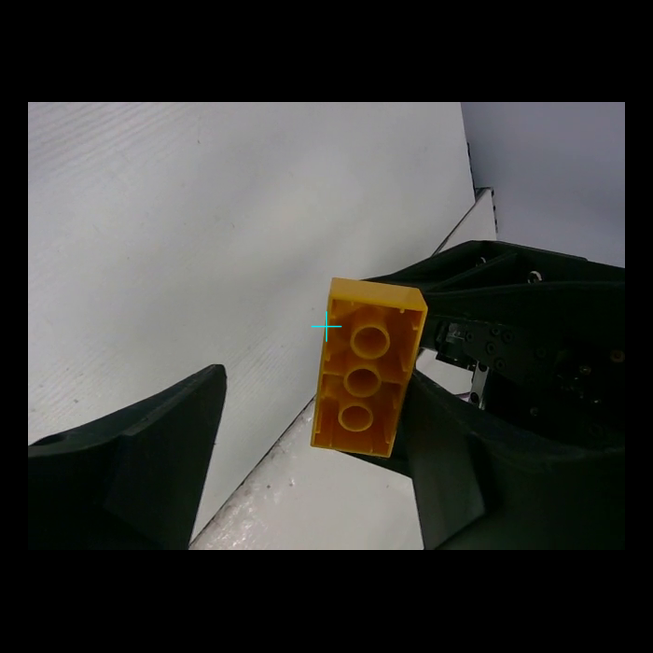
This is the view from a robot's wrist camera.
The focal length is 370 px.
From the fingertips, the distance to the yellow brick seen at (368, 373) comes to 2.8cm.
